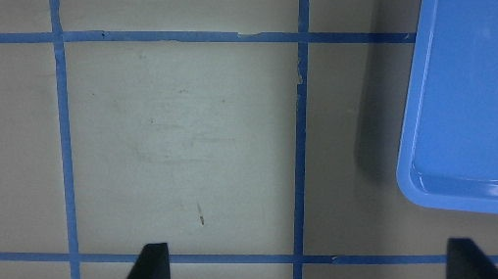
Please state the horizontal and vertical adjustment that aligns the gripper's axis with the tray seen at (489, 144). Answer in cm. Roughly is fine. right: 21 centimetres, down: 3 centimetres
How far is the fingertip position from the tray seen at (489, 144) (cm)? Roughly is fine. about 37 centimetres
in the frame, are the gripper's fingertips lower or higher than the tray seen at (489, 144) lower
